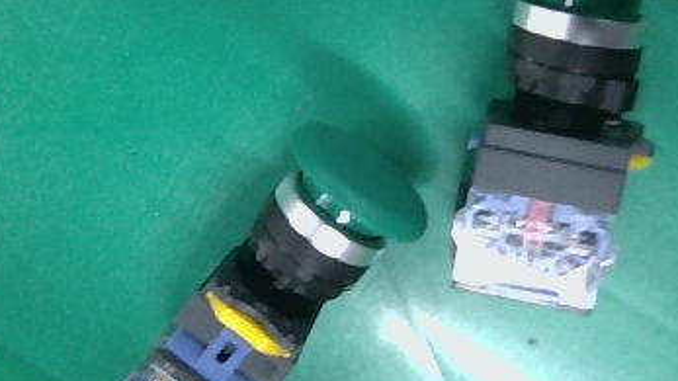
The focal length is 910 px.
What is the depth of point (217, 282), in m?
0.21
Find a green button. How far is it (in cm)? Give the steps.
Pixel: (354, 182)
Opposite edges: (293, 138), (420, 233)
Apparent size = √((420 − 293)² + (233 − 138)²) = 159 px
Physical size ≈ 3.6 cm
Distance = focal length × physical size / apparent size = 910 × 3.6 / 159 = 20.6 cm
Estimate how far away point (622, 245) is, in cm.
23.0
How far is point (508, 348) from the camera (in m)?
0.24
